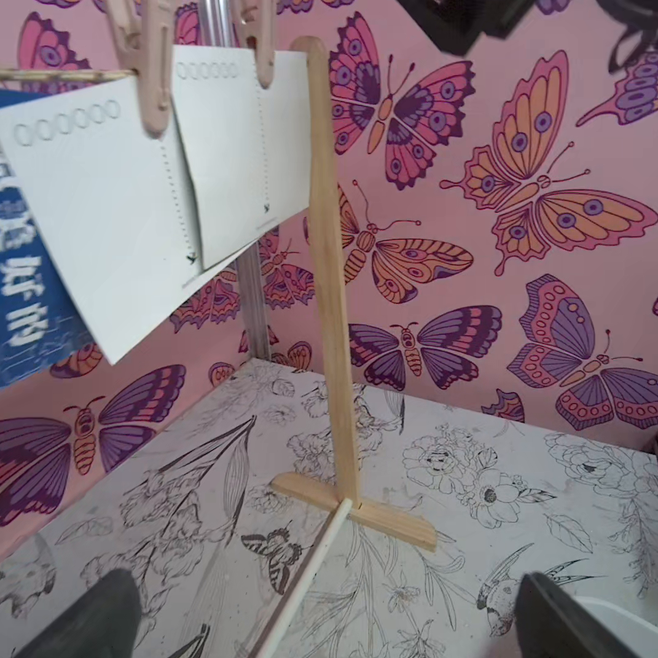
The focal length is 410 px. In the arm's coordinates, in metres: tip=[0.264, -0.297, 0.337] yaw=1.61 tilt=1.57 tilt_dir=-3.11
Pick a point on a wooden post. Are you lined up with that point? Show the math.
Wooden post: at (330, 256)
Going straight down, the gripper lands: below the image
Offset right in the image ~ 0.003 m
Offset up in the image ~ 0.300 m
Image right, in the arm's axes = (cos(yaw), sin(yaw)) = (cos(1.61), sin(1.61)) = (-0.039, 0.999)
Image up, in the arm's axes = (-sin(yaw), cos(yaw)) = (-0.999, -0.039)
Move = offset right * image right + offset up * image up = 0.003 * (-0.039, 0.999) + 0.300 * (-0.999, -0.039) = (-0.300, -0.009) m
New position = tip + move = (0.264, -0.297) + (-0.300, -0.009) = (-0.036, -0.306) m
Length of the move = sqrt((-0.300)**2 + (-0.009)**2) = 0.300 m
Lined up (within 0.02 m)? 0.300 >= 0.02, so no
